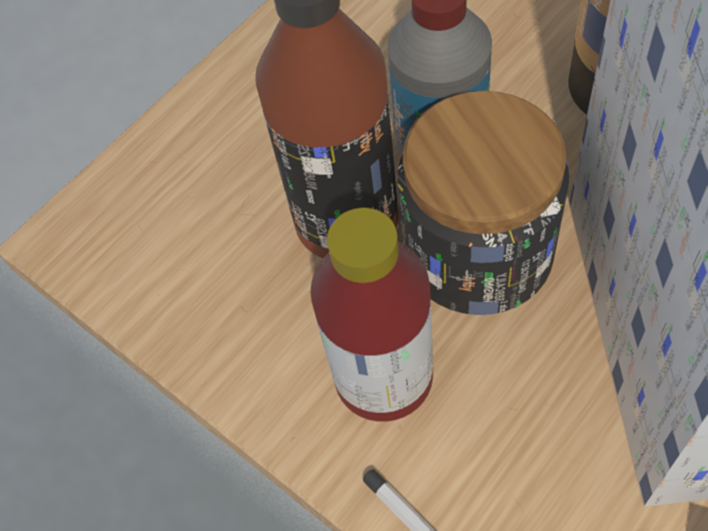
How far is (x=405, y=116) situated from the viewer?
55.6 centimetres

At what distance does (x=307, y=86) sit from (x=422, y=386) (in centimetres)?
17.1

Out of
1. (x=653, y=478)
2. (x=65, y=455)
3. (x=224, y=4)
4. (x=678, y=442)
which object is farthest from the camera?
(x=224, y=4)

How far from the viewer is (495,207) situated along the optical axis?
455 millimetres

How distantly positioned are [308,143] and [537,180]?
116mm

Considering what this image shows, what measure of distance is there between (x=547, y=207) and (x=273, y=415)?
0.190 meters

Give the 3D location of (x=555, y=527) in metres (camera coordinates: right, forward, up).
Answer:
(0.104, 0.478, -0.135)

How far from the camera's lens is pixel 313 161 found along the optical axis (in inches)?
18.77

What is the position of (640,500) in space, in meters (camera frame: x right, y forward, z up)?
(0.149, 0.481, -0.122)

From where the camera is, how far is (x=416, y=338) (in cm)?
44.0

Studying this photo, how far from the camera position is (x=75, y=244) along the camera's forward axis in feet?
1.937

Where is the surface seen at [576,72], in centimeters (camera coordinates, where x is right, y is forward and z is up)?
(14.2, 59.1, 12.3)

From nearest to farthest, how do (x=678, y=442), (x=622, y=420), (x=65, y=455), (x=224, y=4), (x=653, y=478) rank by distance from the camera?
(x=678, y=442), (x=653, y=478), (x=622, y=420), (x=65, y=455), (x=224, y=4)

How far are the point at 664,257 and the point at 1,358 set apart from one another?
4.663 ft

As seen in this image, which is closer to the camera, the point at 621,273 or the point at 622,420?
the point at 621,273

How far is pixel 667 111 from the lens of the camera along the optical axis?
364 millimetres

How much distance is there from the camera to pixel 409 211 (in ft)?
1.580

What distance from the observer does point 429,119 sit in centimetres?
48.5

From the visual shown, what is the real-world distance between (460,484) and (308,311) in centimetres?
13.6

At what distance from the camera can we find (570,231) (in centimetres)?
56.3

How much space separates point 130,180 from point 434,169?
9.30 inches

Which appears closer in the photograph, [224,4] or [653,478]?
[653,478]
